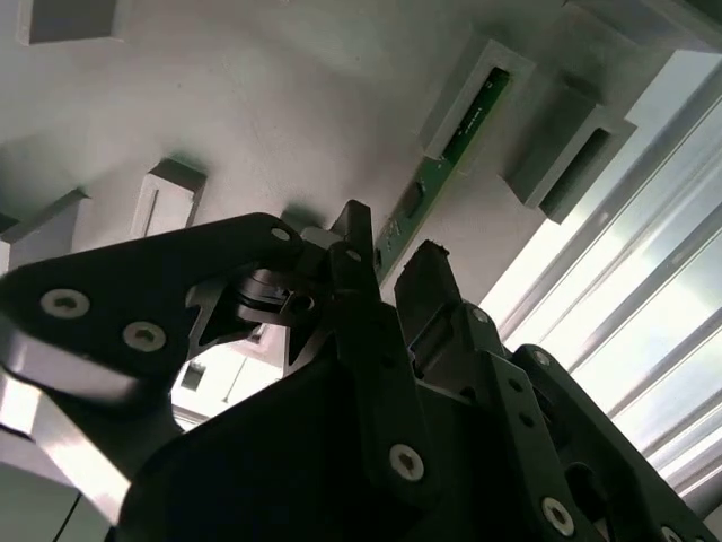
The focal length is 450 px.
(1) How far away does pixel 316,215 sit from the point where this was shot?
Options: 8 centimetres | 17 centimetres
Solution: 17 centimetres
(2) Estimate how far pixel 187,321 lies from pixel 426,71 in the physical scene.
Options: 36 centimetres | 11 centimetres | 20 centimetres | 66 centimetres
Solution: 11 centimetres
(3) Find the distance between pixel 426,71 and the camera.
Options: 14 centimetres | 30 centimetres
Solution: 14 centimetres
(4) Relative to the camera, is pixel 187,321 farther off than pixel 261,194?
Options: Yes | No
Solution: No
